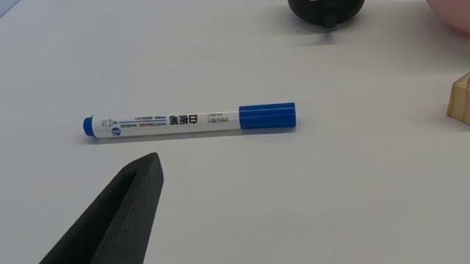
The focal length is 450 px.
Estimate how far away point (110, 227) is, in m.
0.09
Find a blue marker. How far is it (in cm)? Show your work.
Pixel: (257, 116)
Endpoints: (84, 128), (295, 114)
Size in pixels = sqrt((295 - 84)^2 + (128 - 114)^2) = 211 px
Actual size ≈ 14.4 cm
Depth = focal length * actual size / size in pixels = 450 * 14.4 / 211 = 30.7 cm
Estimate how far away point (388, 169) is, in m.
0.27
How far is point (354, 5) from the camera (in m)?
0.41
